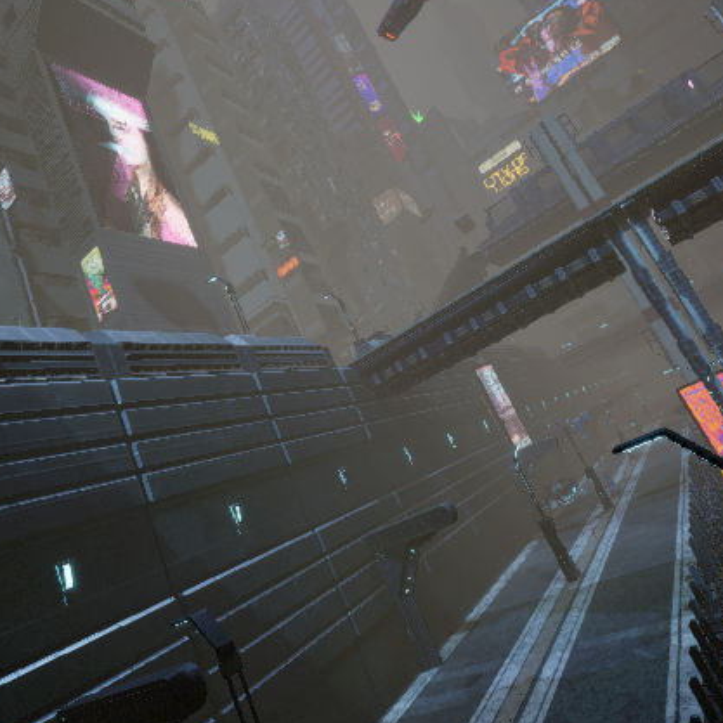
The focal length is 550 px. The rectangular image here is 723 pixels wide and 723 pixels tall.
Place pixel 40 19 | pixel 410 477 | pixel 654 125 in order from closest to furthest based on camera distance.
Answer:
pixel 410 477 < pixel 40 19 < pixel 654 125

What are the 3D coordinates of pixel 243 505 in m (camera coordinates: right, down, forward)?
(-3.69, 4.42, 17.21)

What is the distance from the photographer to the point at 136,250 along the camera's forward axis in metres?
34.9

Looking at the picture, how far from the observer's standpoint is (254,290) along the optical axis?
207ft

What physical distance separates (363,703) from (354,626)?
210 cm

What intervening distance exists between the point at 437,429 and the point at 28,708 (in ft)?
78.3

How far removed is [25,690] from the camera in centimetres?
1035

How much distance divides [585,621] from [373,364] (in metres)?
13.1

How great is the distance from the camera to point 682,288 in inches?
802

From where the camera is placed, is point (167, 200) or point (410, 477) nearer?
point (410, 477)

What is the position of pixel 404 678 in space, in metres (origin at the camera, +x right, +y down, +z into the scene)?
(1.43, 10.78, 19.49)

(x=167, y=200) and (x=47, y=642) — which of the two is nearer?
(x=47, y=642)

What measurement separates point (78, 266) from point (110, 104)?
69.5 feet

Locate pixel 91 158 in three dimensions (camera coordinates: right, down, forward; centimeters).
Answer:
(-2607, -1962, 5134)

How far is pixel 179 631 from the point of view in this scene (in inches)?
528

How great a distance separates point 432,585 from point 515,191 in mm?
35063

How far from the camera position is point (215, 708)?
1343cm

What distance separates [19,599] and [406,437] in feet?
63.2

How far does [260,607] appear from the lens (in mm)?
15685

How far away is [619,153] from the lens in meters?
43.5

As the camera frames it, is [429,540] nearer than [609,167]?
Yes

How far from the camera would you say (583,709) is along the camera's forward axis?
43.5ft

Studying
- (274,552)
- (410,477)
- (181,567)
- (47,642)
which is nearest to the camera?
(47,642)
